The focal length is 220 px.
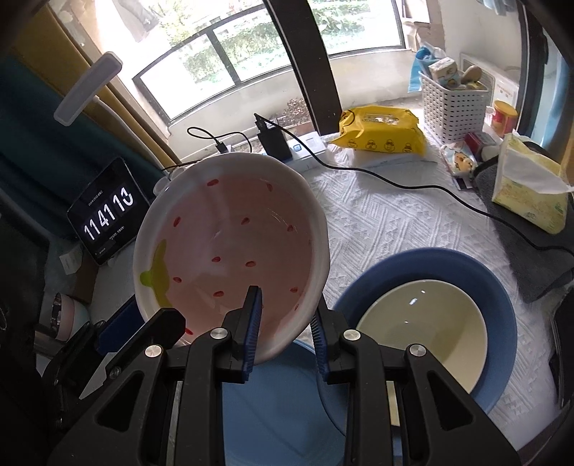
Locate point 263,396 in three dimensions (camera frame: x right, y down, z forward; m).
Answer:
(-0.023, 0.182, 0.199)

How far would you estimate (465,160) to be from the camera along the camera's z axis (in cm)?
22.8

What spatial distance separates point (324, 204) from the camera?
0.32 m

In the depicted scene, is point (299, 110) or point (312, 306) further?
point (299, 110)

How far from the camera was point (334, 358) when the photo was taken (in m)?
0.07

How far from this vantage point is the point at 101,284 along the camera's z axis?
1.372 feet

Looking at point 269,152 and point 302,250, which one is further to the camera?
point 269,152

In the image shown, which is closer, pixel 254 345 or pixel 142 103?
pixel 254 345

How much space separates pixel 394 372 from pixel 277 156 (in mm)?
342

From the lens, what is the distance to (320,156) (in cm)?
34.6

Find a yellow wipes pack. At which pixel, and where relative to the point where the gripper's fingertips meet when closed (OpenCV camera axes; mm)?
(380,136), offset (139, -178, 146)

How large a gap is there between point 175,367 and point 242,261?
98mm

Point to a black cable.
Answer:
(394, 184)

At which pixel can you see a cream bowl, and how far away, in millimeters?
[422,322], 145 millimeters

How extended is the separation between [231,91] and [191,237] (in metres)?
1.84

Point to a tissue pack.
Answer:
[528, 194]

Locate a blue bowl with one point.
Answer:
(495,286)

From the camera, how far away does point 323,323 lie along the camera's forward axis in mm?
86

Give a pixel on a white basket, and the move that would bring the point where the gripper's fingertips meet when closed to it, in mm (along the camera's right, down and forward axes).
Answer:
[452,104], offset (244, -226, 78)

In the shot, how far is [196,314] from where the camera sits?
13.2cm

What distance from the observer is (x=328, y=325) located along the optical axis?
0.09m

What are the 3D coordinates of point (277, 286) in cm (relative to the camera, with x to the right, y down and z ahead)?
(-0.4, 3.4, 14.3)

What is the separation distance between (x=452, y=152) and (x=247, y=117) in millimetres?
1751
